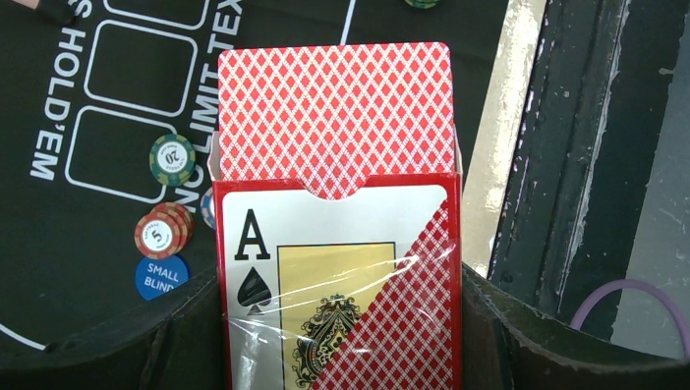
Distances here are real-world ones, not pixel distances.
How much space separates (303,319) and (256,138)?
0.160 ft

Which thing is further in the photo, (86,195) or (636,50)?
(86,195)

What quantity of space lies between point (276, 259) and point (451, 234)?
0.149 ft

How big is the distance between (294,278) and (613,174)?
0.331 meters

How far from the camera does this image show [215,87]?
375mm

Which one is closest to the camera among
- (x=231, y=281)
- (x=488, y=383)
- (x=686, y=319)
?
(x=488, y=383)

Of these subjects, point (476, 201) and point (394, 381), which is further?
point (476, 201)

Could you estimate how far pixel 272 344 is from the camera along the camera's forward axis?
11.1cm

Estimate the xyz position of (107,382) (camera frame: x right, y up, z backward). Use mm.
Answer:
(-34, -27, -63)

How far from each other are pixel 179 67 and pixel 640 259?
0.427 m

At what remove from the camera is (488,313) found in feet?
0.301

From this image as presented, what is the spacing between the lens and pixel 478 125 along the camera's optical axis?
13.94 inches

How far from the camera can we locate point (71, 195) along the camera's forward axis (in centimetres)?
38.9

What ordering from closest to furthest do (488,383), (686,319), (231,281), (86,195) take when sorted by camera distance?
1. (488,383)
2. (231,281)
3. (686,319)
4. (86,195)

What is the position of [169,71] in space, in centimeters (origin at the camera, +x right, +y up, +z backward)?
(-15.4, 10.9, -37.9)

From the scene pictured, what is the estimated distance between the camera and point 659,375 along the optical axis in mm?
40

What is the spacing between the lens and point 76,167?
1.274ft

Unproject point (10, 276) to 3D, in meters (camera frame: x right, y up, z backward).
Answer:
(-0.302, -0.074, -0.396)

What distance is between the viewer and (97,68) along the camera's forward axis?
1.263 feet

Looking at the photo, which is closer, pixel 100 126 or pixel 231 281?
pixel 231 281

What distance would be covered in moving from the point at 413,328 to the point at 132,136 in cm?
35.4

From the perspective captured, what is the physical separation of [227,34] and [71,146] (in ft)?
0.568

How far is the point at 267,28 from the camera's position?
37.0 centimetres
